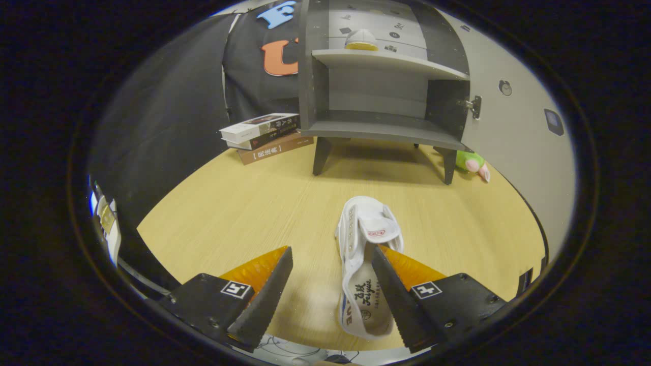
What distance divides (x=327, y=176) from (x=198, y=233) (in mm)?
322

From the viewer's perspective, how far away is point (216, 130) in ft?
2.294

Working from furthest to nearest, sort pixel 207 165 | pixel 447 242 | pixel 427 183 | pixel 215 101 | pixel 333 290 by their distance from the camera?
pixel 215 101
pixel 207 165
pixel 427 183
pixel 447 242
pixel 333 290

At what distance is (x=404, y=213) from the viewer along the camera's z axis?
0.279 m

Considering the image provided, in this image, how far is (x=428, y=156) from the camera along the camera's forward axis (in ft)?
1.671

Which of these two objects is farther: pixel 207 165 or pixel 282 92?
pixel 282 92

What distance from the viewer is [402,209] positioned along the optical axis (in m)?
0.291

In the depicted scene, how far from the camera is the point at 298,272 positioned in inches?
7.40

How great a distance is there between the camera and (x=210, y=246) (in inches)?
8.25

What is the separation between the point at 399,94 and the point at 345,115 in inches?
9.32

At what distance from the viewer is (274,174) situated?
1.315 ft

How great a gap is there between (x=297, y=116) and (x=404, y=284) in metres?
0.588

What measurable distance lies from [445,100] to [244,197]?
597 millimetres

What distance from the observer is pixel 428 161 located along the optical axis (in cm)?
47.4

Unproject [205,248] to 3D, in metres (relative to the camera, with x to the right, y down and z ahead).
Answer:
(-0.209, 0.113, 0.204)

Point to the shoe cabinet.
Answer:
(381,86)

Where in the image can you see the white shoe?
(364, 264)

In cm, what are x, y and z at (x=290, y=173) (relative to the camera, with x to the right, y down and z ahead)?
(-9.8, -4.6, 40.4)

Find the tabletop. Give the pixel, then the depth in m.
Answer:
[244,213], 0.283 m

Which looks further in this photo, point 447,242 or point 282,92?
point 282,92
